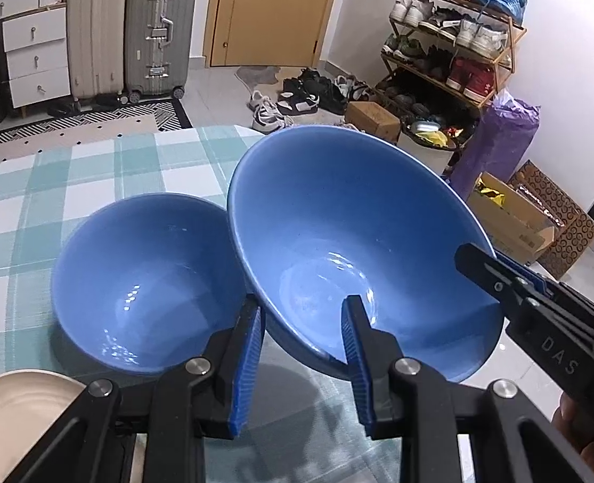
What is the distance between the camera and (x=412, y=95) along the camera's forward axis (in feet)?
5.784

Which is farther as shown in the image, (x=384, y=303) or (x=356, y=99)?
(x=356, y=99)

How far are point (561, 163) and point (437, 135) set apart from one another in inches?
32.34

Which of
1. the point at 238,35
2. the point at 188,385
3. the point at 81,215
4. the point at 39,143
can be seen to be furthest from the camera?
the point at 238,35

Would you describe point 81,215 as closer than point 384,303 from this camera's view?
No

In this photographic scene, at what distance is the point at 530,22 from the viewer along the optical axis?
1.167 meters

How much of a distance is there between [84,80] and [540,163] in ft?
8.801

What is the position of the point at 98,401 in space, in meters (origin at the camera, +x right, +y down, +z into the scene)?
(-0.055, 0.046, 0.071)

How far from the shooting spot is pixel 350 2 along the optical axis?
2340mm

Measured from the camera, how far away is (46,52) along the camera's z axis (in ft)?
3.908

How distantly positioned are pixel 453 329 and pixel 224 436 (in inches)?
5.99

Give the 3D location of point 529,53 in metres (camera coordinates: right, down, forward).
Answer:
(1.328, -1.039, 1.262)

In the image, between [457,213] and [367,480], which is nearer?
[457,213]

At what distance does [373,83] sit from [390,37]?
2.115 feet

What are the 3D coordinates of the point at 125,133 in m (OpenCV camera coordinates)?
(-0.883, -0.536, 1.436)

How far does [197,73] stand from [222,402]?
8.448ft

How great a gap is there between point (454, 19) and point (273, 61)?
5.729 feet

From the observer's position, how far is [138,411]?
7.3cm

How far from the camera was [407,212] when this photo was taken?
0.231 meters

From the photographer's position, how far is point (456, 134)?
4.657ft

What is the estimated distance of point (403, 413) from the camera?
0.241 ft

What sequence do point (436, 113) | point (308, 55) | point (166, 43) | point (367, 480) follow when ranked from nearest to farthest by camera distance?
point (367, 480) → point (166, 43) → point (436, 113) → point (308, 55)

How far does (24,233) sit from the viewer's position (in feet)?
1.256
